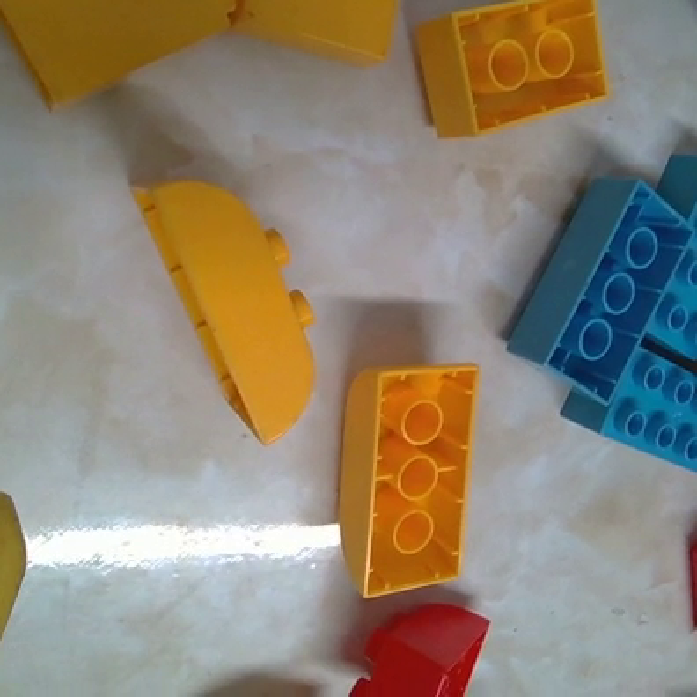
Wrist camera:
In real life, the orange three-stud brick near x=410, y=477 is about 2.5 inches long.
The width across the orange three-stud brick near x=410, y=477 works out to 1.4 inches.
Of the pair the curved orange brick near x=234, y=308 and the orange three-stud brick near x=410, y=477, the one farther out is the orange three-stud brick.
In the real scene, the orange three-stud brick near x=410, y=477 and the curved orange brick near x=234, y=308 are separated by 3.1 inches, point to point.
